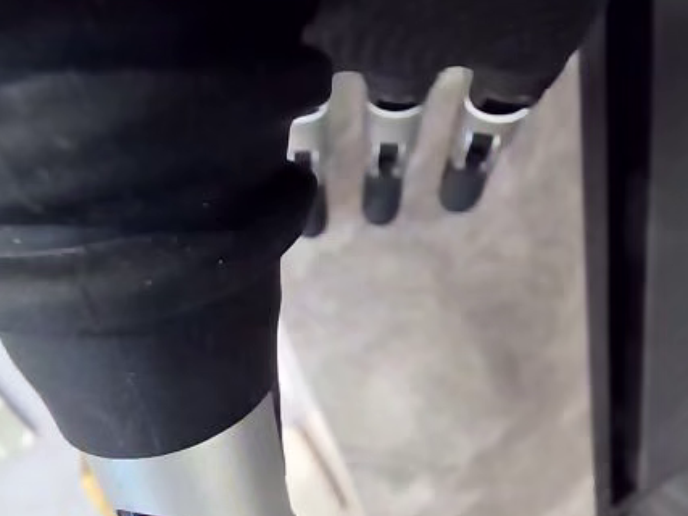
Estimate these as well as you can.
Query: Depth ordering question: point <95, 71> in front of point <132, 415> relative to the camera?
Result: Yes
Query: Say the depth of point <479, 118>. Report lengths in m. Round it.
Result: 0.16 m
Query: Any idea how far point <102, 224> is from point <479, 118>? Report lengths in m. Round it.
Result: 0.13 m
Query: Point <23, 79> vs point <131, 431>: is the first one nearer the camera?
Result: Yes
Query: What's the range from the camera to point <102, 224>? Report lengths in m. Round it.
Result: 0.06 m
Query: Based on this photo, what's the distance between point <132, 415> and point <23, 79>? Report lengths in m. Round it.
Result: 0.05 m
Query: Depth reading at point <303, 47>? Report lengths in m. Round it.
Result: 0.06 m
